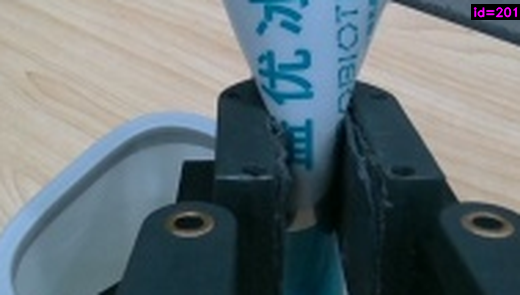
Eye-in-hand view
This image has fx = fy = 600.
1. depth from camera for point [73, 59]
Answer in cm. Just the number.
34.5
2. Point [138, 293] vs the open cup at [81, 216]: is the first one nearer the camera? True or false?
true
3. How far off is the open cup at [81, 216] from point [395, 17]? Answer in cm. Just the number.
27.6
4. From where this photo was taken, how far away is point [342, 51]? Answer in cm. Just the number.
8.3
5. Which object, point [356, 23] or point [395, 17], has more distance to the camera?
point [395, 17]
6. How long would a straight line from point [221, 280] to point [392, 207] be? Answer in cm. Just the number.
2.6
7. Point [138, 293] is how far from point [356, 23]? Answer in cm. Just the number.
4.5
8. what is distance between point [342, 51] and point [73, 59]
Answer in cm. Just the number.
29.1
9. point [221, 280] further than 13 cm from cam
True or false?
false
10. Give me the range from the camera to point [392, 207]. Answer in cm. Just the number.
7.7
